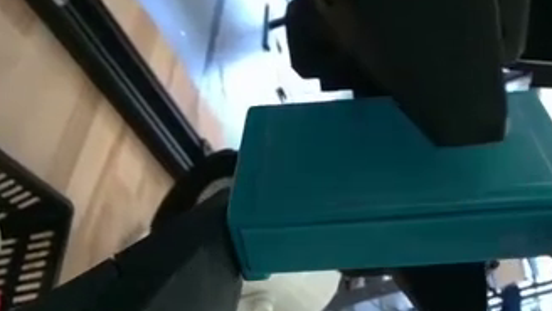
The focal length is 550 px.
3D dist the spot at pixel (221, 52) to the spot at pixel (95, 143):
278.5 centimeters
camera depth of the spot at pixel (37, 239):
37.0 centimeters
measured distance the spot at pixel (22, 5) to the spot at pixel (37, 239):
21.7 centimeters
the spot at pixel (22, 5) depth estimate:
48.1 centimeters
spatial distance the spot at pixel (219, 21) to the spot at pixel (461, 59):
339.0 centimeters
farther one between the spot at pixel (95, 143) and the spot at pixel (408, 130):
the spot at pixel (95, 143)
